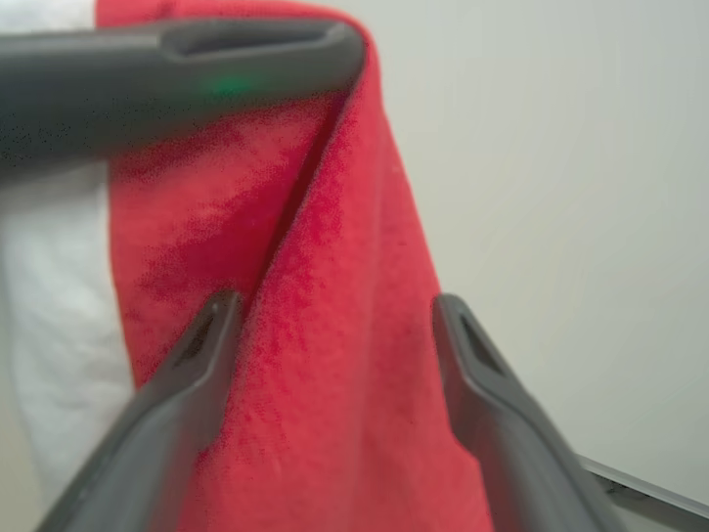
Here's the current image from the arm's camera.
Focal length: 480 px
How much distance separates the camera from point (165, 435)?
around 2.7 in
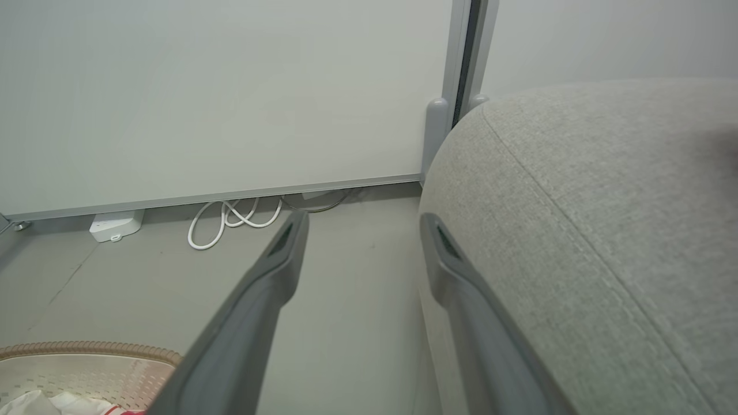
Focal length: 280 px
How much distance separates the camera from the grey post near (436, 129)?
around 21.3 in
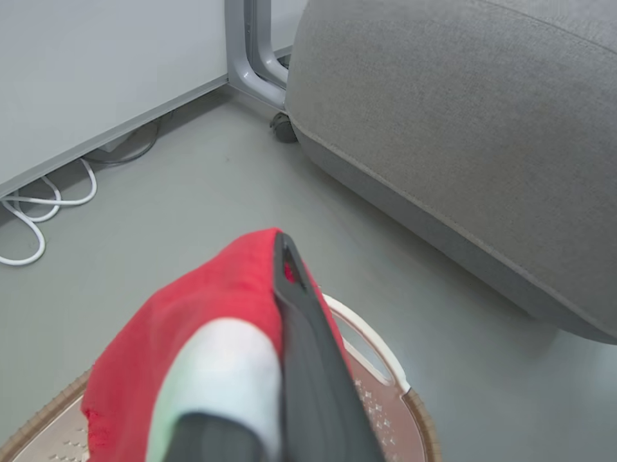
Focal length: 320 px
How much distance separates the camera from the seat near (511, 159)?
around 12.3 in
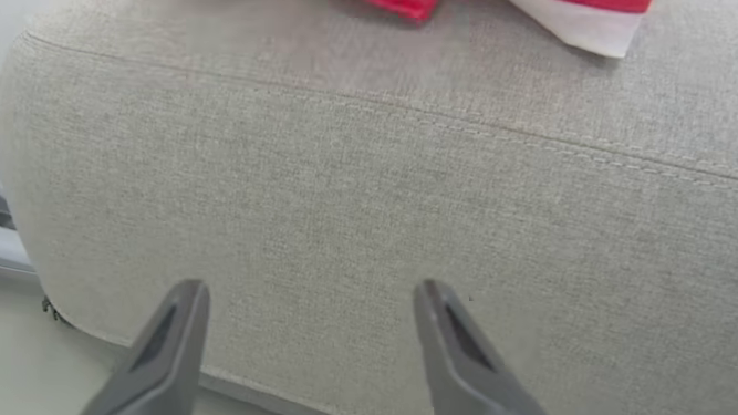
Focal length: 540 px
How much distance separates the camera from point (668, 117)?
around 9.5 in
